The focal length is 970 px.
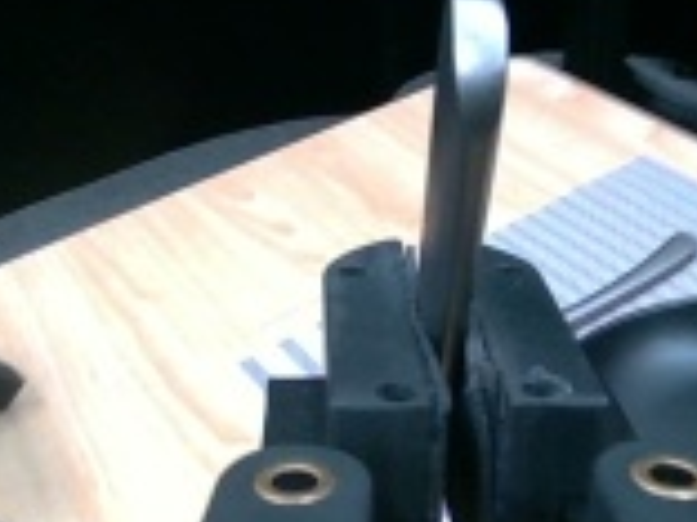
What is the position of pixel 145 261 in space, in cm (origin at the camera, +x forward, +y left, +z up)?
(56.3, 11.8, 0.0)

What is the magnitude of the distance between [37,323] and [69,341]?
0.027 metres

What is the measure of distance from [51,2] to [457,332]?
1.034 m

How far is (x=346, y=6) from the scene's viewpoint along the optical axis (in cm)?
129.8

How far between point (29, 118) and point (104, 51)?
0.114 metres

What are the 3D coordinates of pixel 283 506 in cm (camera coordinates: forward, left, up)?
(6.6, 0.4, -1.7)

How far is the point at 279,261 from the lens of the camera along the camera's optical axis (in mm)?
549

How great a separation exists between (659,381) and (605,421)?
1.221 feet

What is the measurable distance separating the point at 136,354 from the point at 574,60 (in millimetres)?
1347

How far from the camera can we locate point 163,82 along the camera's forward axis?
1.164 metres

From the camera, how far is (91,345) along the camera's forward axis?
0.510 meters

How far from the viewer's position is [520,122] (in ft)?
2.096

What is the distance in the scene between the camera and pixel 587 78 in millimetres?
1708

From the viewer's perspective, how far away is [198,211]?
0.599m

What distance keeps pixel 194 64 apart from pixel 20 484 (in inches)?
32.14

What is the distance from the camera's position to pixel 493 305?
9.1 centimetres

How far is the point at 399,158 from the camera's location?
61.9 centimetres

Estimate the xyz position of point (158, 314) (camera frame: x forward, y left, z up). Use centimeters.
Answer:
(52.6, 10.3, -2.9)
